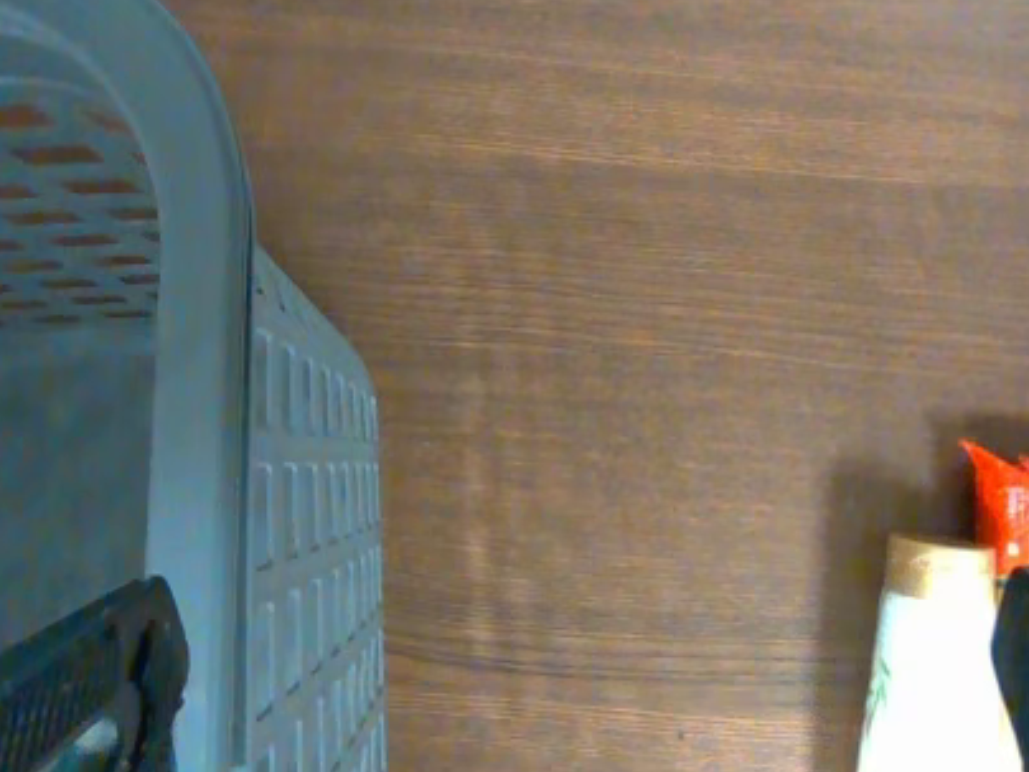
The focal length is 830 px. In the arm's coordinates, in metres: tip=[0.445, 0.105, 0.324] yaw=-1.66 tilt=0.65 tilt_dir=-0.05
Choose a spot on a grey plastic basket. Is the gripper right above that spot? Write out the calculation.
Grey plastic basket: pixel (80, 405)
Going straight down, the gripper lands at: (608, 518)
Gap right in the picture ≈ -0.279 m
Gap up in the picture ≈ 0.054 m
Picture right, in the arm's axes = (cos(yaw), sin(yaw)) = (cos(-1.66), sin(-1.66)) = (-0.089, -0.996)
Picture up, in the arm's axes = (-sin(yaw), cos(yaw)) = (0.996, -0.089)
Move = gap right * picture right + gap up * picture up = -0.279 * (-0.089, -0.996) + 0.054 * (0.996, -0.089) = (0.079, 0.273) m
Goal = tip + move = (0.445, 0.105) + (0.079, 0.273) = (0.524, 0.378) m
Distance to move = sqrt(0.079^2 + 0.273^2) = 0.284 m
Lined up (within 0.02 m)? 0.284 >= 0.02, so no
